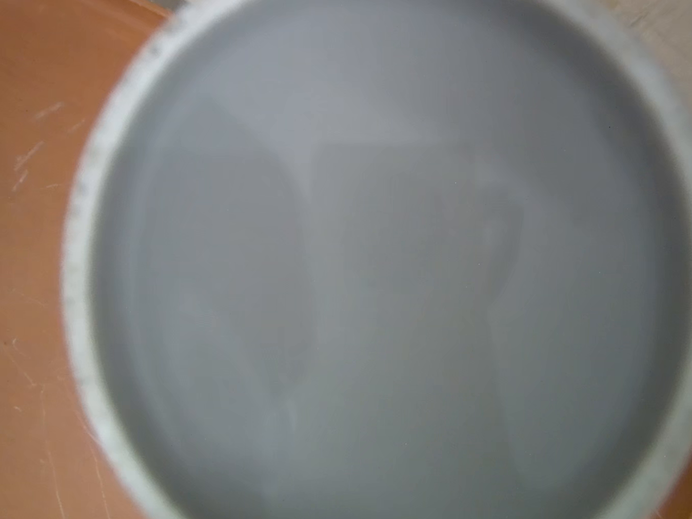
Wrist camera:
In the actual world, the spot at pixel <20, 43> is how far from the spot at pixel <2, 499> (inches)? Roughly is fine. 8
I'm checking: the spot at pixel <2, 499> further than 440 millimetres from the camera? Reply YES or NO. NO
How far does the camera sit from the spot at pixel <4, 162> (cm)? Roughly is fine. 17
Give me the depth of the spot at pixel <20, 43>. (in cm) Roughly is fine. 17
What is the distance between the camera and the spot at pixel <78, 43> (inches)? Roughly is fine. 7
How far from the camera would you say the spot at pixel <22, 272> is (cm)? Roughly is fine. 18
